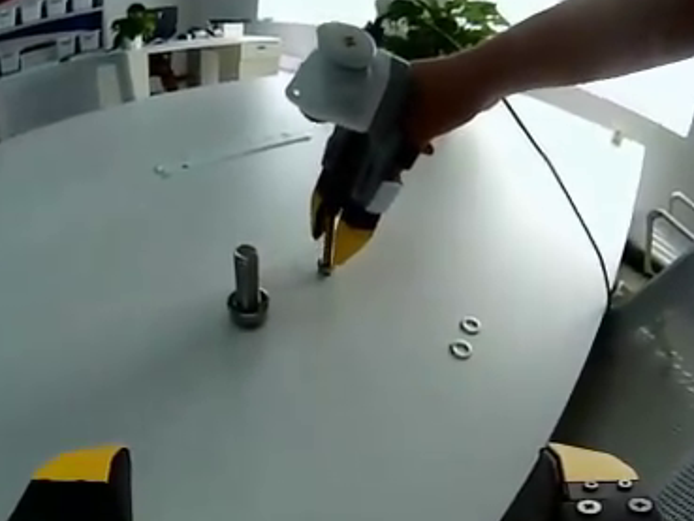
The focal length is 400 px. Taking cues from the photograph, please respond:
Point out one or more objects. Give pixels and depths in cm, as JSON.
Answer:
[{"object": "large upright bolt", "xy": [247, 286], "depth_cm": 30.0}]

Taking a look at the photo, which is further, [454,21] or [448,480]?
[454,21]

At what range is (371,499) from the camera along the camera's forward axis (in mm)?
210

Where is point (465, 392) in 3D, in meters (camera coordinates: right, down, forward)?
(0.093, 0.100, 0.286)

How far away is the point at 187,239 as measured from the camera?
0.41 meters

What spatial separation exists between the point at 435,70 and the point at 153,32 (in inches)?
149.90

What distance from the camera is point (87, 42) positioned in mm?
3709

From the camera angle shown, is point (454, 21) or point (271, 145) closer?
point (271, 145)

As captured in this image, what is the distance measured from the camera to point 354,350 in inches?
12.21

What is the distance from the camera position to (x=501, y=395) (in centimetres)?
28.6

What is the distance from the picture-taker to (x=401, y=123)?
11.30 inches

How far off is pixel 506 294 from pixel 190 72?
12.503 ft

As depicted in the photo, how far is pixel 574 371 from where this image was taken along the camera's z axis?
0.31 m

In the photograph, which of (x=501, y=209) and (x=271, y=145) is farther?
(x=271, y=145)

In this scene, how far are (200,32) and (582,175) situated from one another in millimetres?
4134

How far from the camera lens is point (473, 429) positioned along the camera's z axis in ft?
0.85

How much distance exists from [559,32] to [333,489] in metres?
0.36

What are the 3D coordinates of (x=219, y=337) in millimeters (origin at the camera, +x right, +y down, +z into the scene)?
(-103, 62, 304)
